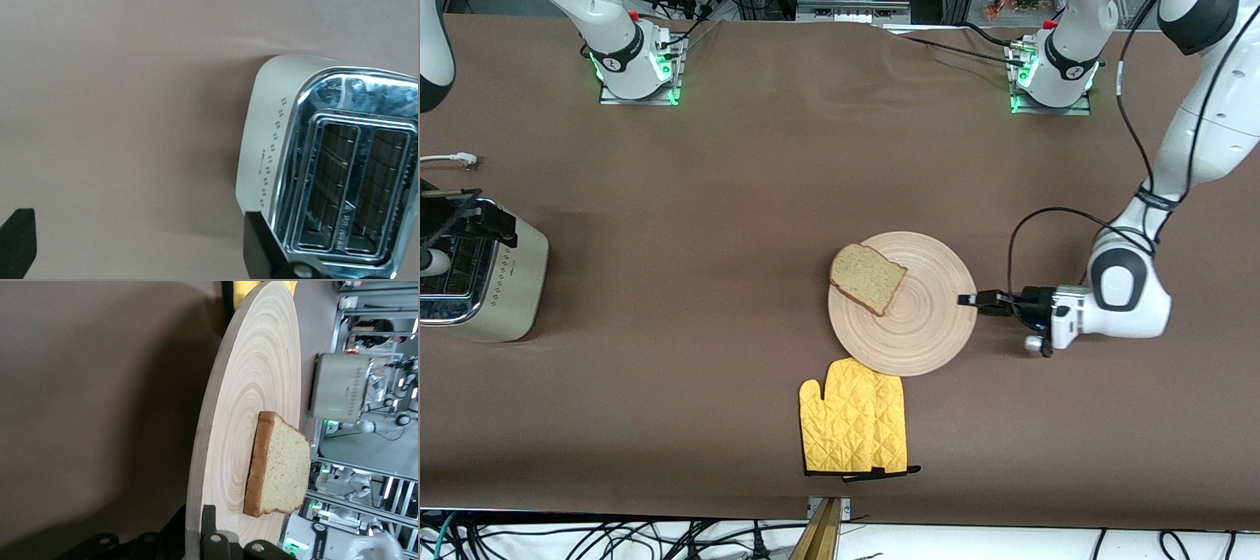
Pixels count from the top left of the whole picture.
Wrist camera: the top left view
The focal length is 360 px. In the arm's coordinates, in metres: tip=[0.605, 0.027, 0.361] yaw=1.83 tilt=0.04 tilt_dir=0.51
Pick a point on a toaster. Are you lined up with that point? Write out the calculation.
Toaster: at (338, 163)
Spot straight below the gripper: (154, 92)
Offset right in the picture ~ 0.195 m
Offset up in the picture ~ -0.052 m
Picture right, in the arm's axes = (cos(yaw), sin(yaw)) = (cos(1.83), sin(1.83)) = (-0.256, 0.967)
Picture up, in the arm's axes = (-sin(yaw), cos(yaw)) = (-0.967, -0.256)
Move = offset right * picture right + offset up * picture up = 0.195 * (-0.256, 0.967) + (-0.052) * (-0.967, -0.256) = (0.000, 0.202) m
Goal = tip + move = (0.605, 0.027) + (0.000, 0.202) = (0.605, 0.229) m
Length of the move = sqrt(0.000**2 + 0.202**2) = 0.202 m
Lined up (within 0.02 m)? 0.202 >= 0.02, so no
